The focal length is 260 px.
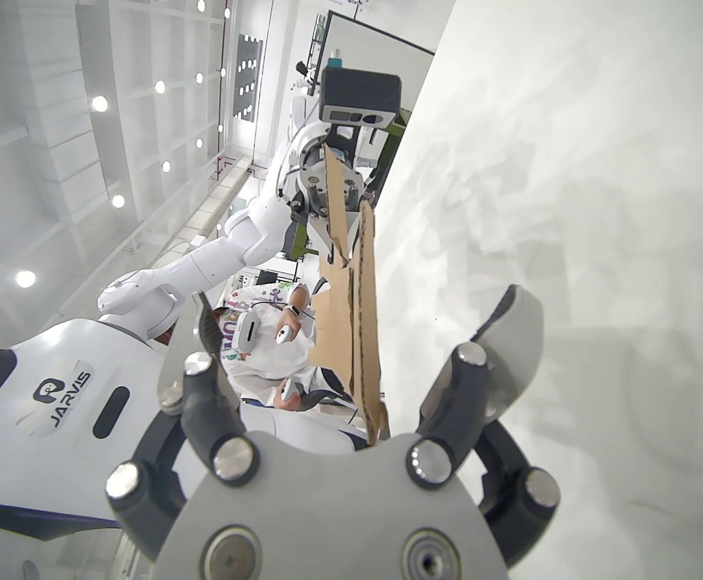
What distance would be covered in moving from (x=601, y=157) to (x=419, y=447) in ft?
0.768

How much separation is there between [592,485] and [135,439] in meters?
0.488

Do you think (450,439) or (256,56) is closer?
(450,439)

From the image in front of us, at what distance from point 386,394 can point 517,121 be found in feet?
1.419

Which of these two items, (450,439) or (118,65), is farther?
(118,65)

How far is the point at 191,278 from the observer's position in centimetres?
54.1

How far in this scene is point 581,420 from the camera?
155 millimetres

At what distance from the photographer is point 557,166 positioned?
0.207 meters

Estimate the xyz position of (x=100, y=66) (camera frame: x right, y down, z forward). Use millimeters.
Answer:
(-3509, -2936, 3322)

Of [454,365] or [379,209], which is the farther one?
[379,209]

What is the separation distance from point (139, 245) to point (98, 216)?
0.845 meters

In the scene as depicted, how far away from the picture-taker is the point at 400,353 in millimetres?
430

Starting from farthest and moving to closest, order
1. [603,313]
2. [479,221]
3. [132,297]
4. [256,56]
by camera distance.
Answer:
[256,56] > [132,297] > [479,221] > [603,313]

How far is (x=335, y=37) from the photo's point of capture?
3.976 feet

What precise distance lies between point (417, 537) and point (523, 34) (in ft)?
1.355

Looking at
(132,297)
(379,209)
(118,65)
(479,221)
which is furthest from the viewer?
(118,65)

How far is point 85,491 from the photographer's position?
10.77 inches

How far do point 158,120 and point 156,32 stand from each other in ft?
4.266

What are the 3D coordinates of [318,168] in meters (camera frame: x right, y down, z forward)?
(-0.031, -0.114, 0.283)

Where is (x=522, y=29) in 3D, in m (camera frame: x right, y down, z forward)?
(0.192, -0.265, 0.259)

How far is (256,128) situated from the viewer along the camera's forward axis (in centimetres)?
563.6

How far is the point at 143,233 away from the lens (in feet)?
15.583

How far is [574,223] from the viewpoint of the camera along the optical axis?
185 mm
